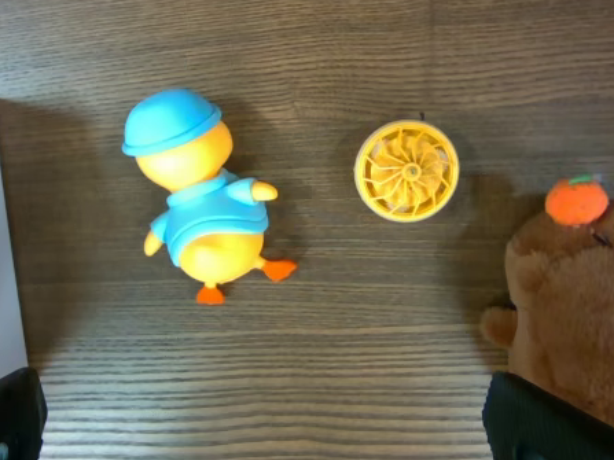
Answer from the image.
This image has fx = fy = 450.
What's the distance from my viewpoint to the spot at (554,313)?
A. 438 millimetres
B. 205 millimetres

B

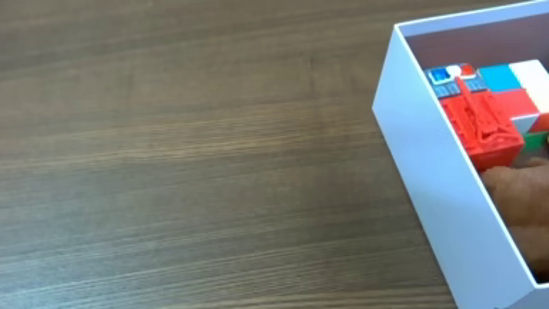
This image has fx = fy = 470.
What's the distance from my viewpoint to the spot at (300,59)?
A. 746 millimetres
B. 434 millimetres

B

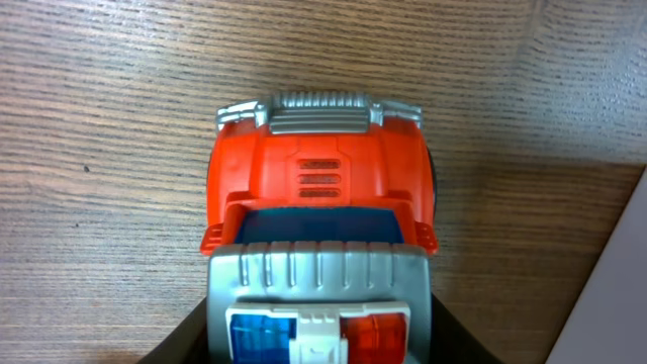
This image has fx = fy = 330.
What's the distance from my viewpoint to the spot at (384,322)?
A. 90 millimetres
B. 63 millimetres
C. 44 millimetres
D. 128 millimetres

B

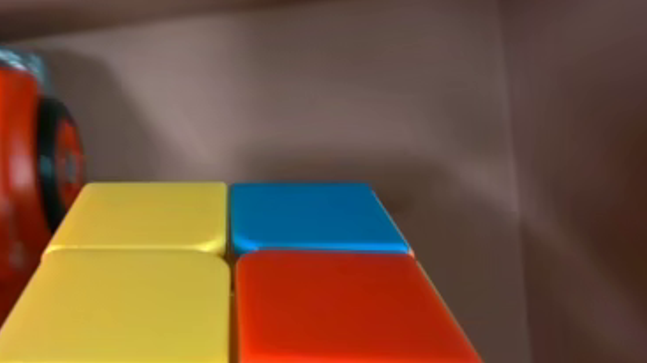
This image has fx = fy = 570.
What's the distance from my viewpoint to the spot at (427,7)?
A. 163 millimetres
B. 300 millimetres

A

